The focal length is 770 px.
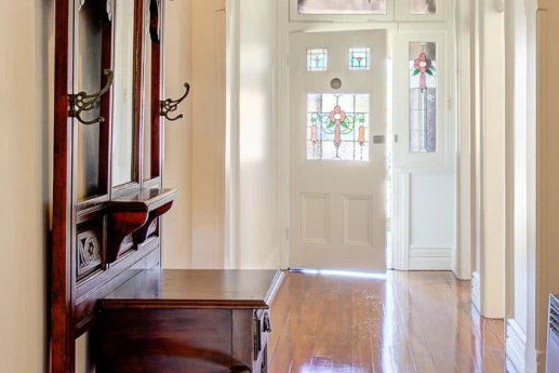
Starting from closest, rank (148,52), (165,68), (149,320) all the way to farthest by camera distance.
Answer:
(149,320) → (148,52) → (165,68)

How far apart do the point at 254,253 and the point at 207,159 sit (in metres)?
2.28

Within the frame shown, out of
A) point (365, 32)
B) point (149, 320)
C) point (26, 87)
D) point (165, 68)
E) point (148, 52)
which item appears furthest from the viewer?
point (365, 32)

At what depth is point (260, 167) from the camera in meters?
5.62

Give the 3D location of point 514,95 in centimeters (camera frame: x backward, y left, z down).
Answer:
(-395, -124, -48)

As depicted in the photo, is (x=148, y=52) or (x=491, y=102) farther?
(x=491, y=102)

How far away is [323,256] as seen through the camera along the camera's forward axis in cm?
679

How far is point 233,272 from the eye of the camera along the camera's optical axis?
229 centimetres

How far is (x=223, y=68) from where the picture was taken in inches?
126

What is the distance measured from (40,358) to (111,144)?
54 cm

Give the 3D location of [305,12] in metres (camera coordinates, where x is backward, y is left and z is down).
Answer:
(-6.60, -0.23, -1.53)

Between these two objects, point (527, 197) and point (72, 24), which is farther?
point (527, 197)

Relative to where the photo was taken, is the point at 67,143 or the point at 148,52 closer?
the point at 67,143

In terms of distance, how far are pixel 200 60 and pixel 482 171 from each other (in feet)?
8.34

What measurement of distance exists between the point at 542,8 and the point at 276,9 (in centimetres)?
369

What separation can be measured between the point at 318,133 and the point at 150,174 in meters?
4.35

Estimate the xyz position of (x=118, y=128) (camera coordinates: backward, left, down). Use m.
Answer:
(-2.10, 0.43, -0.16)

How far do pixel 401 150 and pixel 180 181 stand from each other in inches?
152

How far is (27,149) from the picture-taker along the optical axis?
162 centimetres

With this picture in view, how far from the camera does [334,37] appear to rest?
21.5 ft

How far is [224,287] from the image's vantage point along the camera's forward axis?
211 centimetres

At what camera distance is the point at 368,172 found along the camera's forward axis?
6.63 metres

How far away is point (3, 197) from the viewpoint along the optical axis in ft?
4.99
